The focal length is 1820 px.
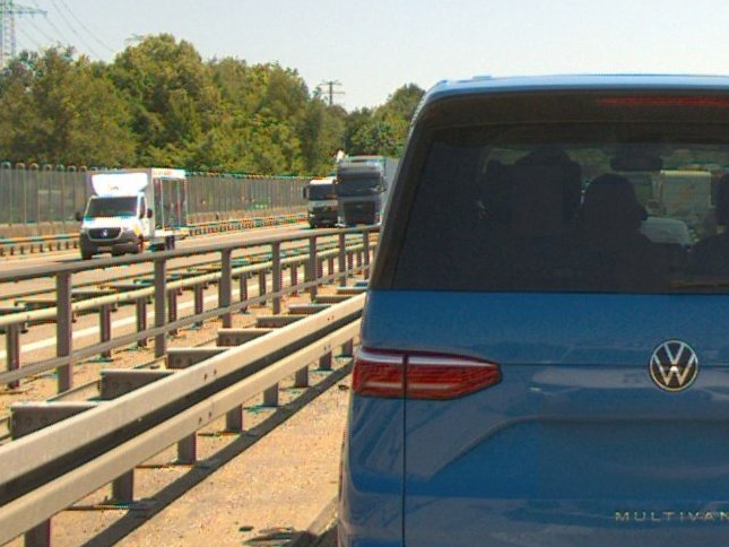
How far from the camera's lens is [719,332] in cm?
472

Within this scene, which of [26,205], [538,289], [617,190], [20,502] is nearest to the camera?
[538,289]

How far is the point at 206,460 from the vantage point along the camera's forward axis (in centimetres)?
1020

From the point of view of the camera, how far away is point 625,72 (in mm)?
5341

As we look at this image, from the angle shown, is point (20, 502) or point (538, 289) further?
point (20, 502)

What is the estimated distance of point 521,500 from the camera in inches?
189

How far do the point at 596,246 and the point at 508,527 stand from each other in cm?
77

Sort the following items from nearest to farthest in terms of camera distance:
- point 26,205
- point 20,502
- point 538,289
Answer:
point 538,289, point 20,502, point 26,205

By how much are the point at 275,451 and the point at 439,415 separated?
5960 mm

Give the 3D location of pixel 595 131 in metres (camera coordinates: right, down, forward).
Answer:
(0.61, -0.36, 4.84)

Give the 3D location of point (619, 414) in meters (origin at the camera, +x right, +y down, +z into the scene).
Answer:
(0.67, 0.35, 4.77)

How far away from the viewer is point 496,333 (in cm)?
480

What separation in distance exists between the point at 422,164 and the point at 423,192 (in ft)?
0.25

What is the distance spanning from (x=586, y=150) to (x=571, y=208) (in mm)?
162

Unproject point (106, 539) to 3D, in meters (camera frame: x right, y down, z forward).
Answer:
(-1.08, 1.07, 8.06)

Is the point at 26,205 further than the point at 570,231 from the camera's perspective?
Yes

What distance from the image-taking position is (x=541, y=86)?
477cm

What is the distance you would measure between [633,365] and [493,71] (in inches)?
36.5

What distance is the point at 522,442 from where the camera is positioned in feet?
15.9

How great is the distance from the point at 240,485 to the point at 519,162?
160 inches

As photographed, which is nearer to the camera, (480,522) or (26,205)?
(480,522)

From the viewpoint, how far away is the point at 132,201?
67912 millimetres

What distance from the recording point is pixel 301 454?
1069 centimetres
